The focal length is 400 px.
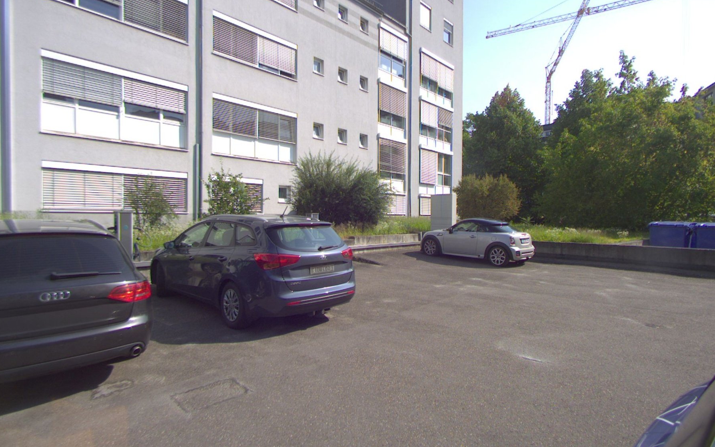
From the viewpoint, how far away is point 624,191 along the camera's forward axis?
1882 cm

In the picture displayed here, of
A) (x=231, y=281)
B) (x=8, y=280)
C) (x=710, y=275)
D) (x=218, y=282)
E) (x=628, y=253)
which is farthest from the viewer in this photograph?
(x=628, y=253)

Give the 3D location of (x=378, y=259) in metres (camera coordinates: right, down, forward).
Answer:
(0.62, 1.05, 12.16)

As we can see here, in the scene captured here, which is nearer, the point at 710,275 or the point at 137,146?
the point at 710,275

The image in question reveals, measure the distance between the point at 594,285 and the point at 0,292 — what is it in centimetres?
965

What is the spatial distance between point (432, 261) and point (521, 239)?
268 cm

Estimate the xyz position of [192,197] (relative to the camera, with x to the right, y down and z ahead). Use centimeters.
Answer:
(-612, -94, 1457)

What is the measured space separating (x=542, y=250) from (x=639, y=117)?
34.2 ft

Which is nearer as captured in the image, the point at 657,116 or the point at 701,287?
the point at 701,287

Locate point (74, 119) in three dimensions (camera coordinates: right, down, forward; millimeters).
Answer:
(-8633, -3049, 11916)

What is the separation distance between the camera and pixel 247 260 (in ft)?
16.7

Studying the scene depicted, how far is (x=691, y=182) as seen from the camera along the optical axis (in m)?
18.6

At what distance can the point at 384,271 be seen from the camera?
33.7 ft

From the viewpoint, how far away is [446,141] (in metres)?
28.6

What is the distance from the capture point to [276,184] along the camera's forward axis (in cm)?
1740

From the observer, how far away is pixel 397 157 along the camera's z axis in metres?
25.3

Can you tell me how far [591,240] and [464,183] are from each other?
39.9ft

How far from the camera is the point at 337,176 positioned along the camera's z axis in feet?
45.6

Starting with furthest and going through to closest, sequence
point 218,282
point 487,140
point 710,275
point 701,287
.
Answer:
point 487,140 → point 710,275 → point 701,287 → point 218,282

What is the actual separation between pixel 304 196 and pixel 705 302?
10.6 m

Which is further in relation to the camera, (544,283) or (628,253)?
(628,253)

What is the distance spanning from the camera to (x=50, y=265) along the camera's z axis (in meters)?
3.29

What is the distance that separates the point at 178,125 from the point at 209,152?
1375mm
